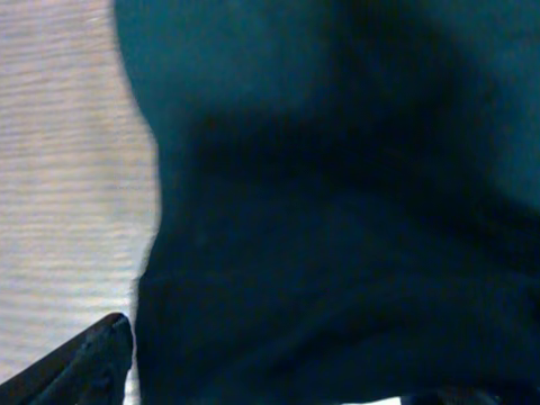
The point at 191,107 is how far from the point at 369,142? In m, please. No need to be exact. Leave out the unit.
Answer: 0.07
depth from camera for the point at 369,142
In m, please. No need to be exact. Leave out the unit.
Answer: 0.13
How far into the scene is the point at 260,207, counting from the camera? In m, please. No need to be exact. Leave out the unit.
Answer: 0.13
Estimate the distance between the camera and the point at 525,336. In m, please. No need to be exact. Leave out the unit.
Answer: 0.12
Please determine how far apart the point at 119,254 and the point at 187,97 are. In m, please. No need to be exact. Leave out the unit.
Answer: 0.07
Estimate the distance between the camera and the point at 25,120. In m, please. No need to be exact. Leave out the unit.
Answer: 0.15
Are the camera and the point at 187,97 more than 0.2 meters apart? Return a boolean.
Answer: False
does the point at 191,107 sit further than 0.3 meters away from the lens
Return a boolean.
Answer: False
